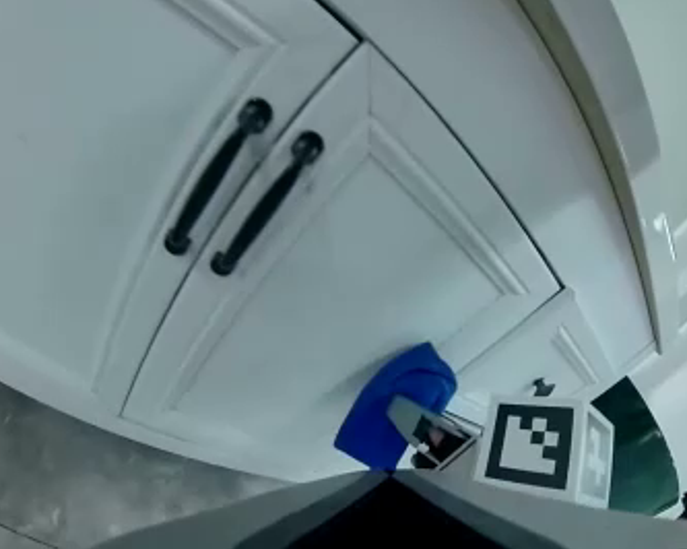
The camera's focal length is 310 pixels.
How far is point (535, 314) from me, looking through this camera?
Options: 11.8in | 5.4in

11.8in

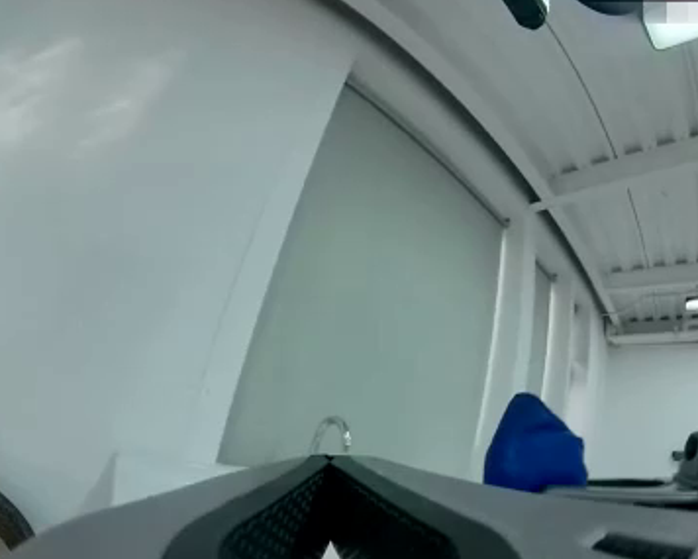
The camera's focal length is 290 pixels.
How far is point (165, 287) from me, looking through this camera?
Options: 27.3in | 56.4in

27.3in

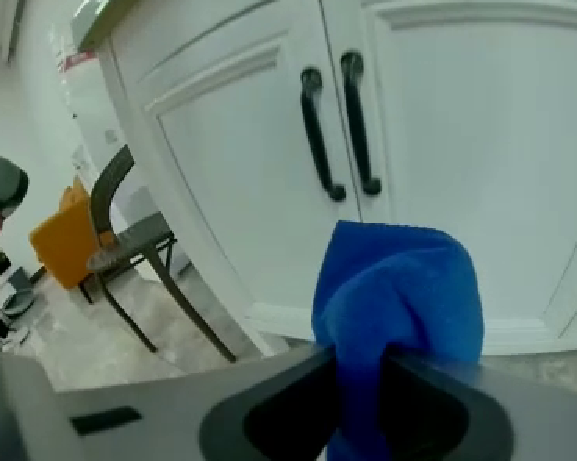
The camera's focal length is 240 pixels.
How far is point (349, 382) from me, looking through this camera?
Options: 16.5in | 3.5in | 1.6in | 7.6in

3.5in

